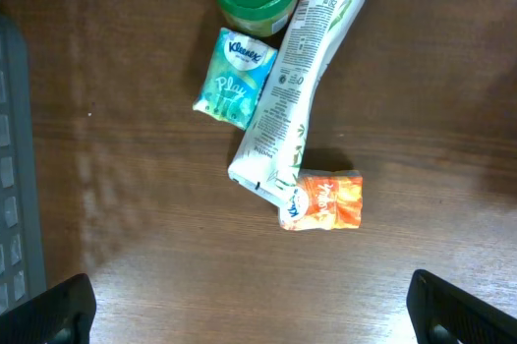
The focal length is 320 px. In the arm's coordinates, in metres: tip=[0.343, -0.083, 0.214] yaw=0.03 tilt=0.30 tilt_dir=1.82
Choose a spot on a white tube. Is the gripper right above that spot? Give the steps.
White tube: pixel (264, 166)
Going straight down, the gripper lands at: (267, 182)
Offset right in the image ≈ -0.003 m
Offset up in the image ≈ 0.014 m
Image right, in the arm's axes = (cos(yaw), sin(yaw)) = (cos(0.03), sin(0.03)) = (1.000, 0.030)
Image up, in the arm's axes = (-sin(yaw), cos(yaw)) = (-0.030, 1.000)
Move = offset right · image right + offset up · image up = -0.003 · (1.000, 0.030) + 0.014 · (-0.030, 1.000) = (-0.003, 0.014) m
Goal = tip + move = (0.343, -0.083) + (-0.003, 0.014) = (0.340, -0.069) m
Length of the move = √((-0.003)² + 0.014²) = 0.014 m
Lined up (within 0.02 m)? 0.014 < 0.02, so yes
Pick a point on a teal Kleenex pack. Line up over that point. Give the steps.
Teal Kleenex pack: pixel (243, 59)
Going straight down, the gripper lands at: (267, 182)
Offset right in the image ≈ -0.022 m
Offset up in the image ≈ 0.104 m
Image right, in the arm's axes = (cos(yaw), sin(yaw)) = (cos(0.03), sin(0.03)) = (1.000, 0.030)
Image up, in the arm's axes = (-sin(yaw), cos(yaw)) = (-0.030, 1.000)
Move = offset right · image right + offset up · image up = -0.022 · (1.000, 0.030) + 0.104 · (-0.030, 1.000) = (-0.025, 0.103) m
Goal = tip + move = (0.343, -0.083) + (-0.025, 0.103) = (0.318, 0.020) m
Length of the move = √((-0.025)² + 0.103²) = 0.106 m
Lined up before the move (within 0.02 m)? 0.106 ≥ 0.02, so no
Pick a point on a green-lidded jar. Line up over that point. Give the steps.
Green-lidded jar: pixel (258, 16)
Going straight down, the gripper lands at: (267, 182)
Offset right in the image ≈ -0.007 m
Offset up in the image ≈ 0.125 m
Image right, in the arm's axes = (cos(yaw), sin(yaw)) = (cos(0.03), sin(0.03)) = (1.000, 0.030)
Image up, in the arm's axes = (-sin(yaw), cos(yaw)) = (-0.030, 1.000)
Move = offset right · image right + offset up · image up = -0.007 · (1.000, 0.030) + 0.125 · (-0.030, 1.000) = (-0.011, 0.125) m
Goal = tip + move = (0.343, -0.083) + (-0.011, 0.125) = (0.332, 0.042) m
Length of the move = √((-0.011)² + 0.125²) = 0.125 m
Lined up before the move (within 0.02 m)? 0.125 ≥ 0.02, so no
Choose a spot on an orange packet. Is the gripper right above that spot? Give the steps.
Orange packet: pixel (323, 206)
Going straight down, the gripper lands at: (267, 182)
Offset right in the image ≈ 0.052 m
Offset up in the image ≈ -0.024 m
Image right, in the arm's axes = (cos(yaw), sin(yaw)) = (cos(0.03), sin(0.03)) = (1.000, 0.030)
Image up, in the arm's axes = (-sin(yaw), cos(yaw)) = (-0.030, 1.000)
Move = offset right · image right + offset up · image up = 0.052 · (1.000, 0.030) + (-0.024) · (-0.030, 1.000) = (0.053, -0.022) m
Goal = tip + move = (0.343, -0.083) + (0.053, -0.022) = (0.396, -0.105) m
Length of the move = √(0.053² + (-0.022)²) = 0.057 m
Lined up (within 0.02 m)? 0.057 ≥ 0.02, so no
